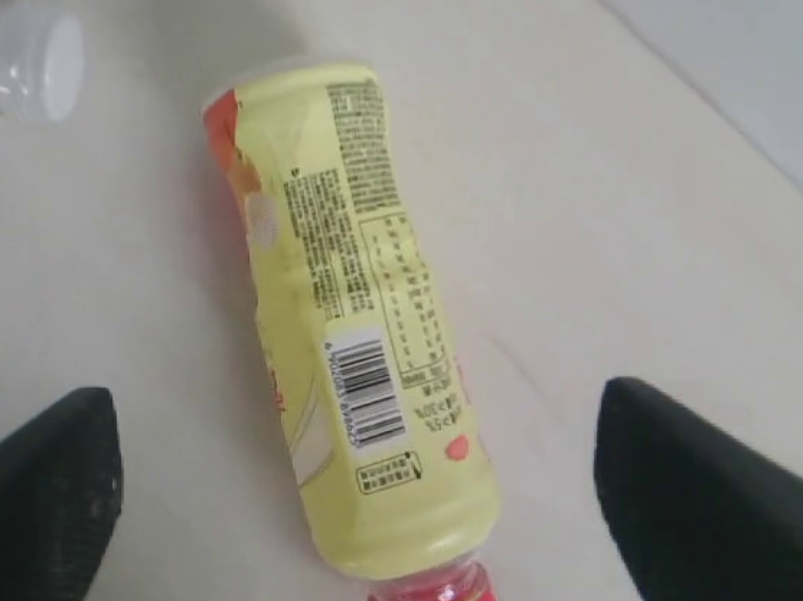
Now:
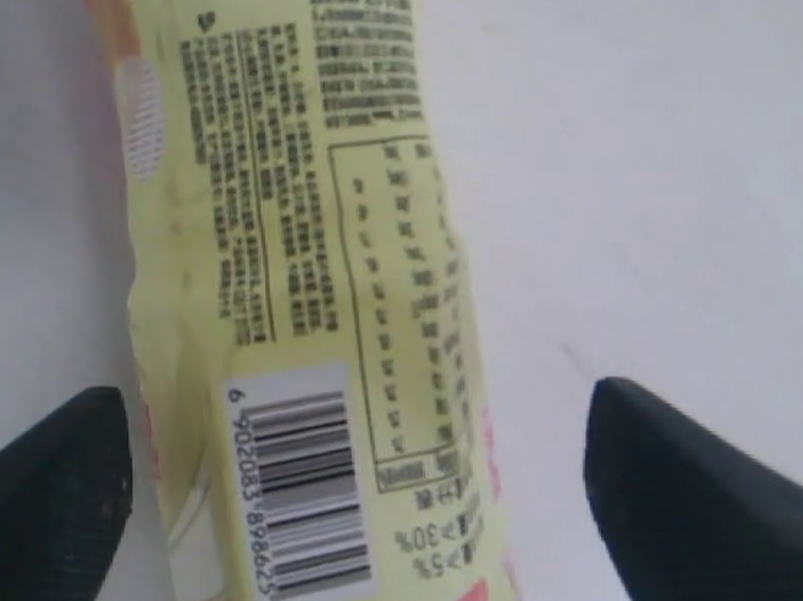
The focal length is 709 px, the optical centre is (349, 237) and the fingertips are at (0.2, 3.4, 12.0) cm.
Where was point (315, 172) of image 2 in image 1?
[353, 234]
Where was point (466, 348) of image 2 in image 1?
[438, 318]
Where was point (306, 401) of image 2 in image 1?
[363, 345]
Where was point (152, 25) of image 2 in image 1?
[268, 176]
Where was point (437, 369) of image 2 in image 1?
[425, 324]
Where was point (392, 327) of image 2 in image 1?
[400, 305]
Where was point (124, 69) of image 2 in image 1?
[250, 198]
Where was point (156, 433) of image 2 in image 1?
[280, 383]
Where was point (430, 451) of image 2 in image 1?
[426, 366]
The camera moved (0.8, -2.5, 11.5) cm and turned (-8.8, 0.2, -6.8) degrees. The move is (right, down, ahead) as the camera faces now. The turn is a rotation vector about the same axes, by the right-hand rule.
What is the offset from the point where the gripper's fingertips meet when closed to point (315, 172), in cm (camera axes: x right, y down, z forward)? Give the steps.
In image 1: (353, 234)
Lens distortion: small
With the camera's turn undone = (353, 234) rotated by (8.8, -0.2, 6.8) degrees = (357, 125)
Shift in y = 125 - 172 = -47 px
Pixels from centre = 125 - 237 = -112 px
Depth = (focal length × move down - pixels from centre × move ahead) / shift = (709 × (-2.5) - (-112) × 11.5) / (-47) = (-1772.5 - (-1288)) / (-47) = -484.5 / (-47) = 10.3 cm
Right of the camera = (x - centre x) × depth / focal length = (315 - 349) × 10.3 / 709 = -0.5 cm
Down from the camera = (y - centre y) × depth / focal length = (172 - 237) × 10.3 / 709 = -0.9 cm
From the fingertips = (right, down, depth) - fingertips = (-0.5, -0.9, 10.3) - (0.2, 3.4, 12.0) = (-0.7, -4.3, -1.7) cm
If I closed now, would that point be between the fingertips? no
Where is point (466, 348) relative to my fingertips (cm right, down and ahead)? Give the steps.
In image 1: (438, 318)
Lens distortion: small
With the camera's turn undone = (438, 318) rotated by (8.8, -0.2, 6.8) degrees = (431, 219)
Shift in y = 219 - 348 = -129 px
Pixels from centre = 219 - 237 = -18 px
Depth = (focal length × move down - pixels from centre × move ahead) / shift = (709 × (-2.5) - (-18) × 11.5) / (-129) = (-1772.5 - (-207)) / (-129) = -1565.5 / (-129) = 12.1 cm
Right of the camera = (x - centre x) × depth / focal length = (466 - 349) × 12.1 / 709 = 2.0 cm
Down from the camera = (y - centre y) × depth / focal length = (348 - 237) × 12.1 / 709 = 1.9 cm
From the fingertips = (right, down, depth) - fingertips = (2.0, 1.9, 12.1) - (0.2, 3.4, 12.0) = (1.8, -1.5, 0.1) cm
If I closed now, would that point be between the fingertips? maybe
